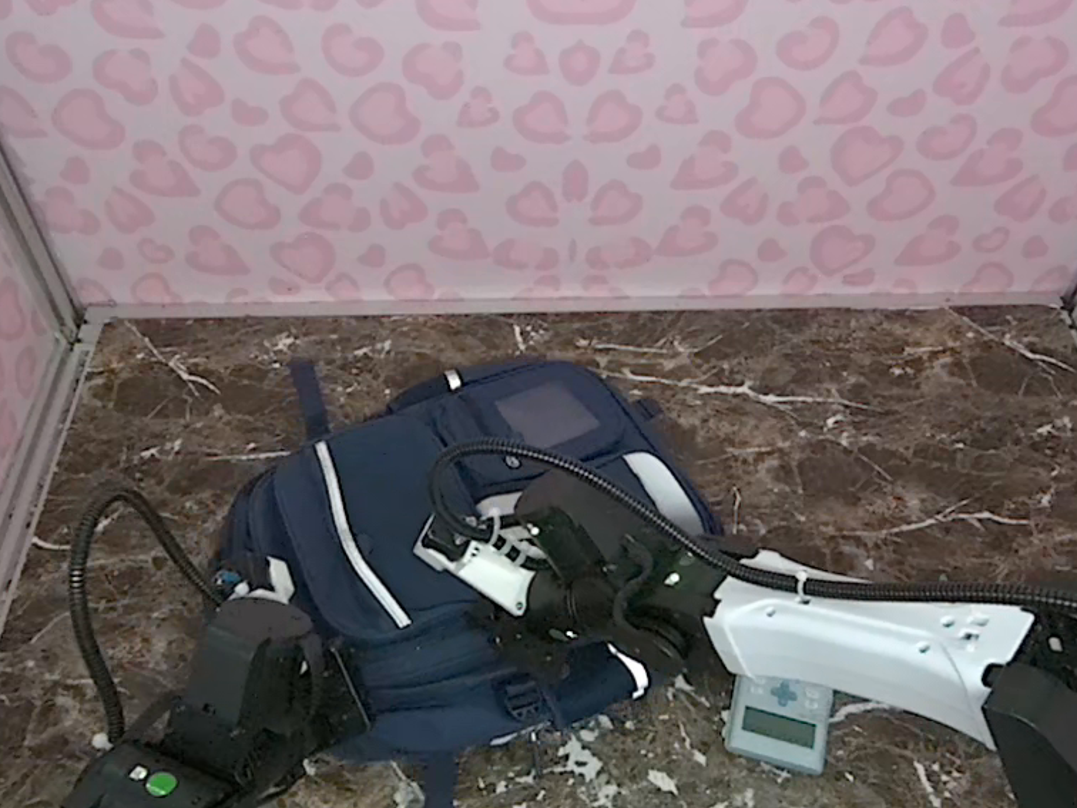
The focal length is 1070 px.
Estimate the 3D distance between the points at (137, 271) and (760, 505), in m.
0.75
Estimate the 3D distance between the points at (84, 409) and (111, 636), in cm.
28.3
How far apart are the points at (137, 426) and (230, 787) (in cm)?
61.7
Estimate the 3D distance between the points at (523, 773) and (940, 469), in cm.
52.8
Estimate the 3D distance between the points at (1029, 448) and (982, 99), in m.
0.36
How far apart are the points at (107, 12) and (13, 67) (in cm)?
11.9
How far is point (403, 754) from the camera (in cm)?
88.5
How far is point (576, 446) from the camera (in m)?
1.01
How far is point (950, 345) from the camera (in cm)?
119.3
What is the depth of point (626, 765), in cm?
89.0
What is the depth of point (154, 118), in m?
1.08
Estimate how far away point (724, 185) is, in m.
1.14
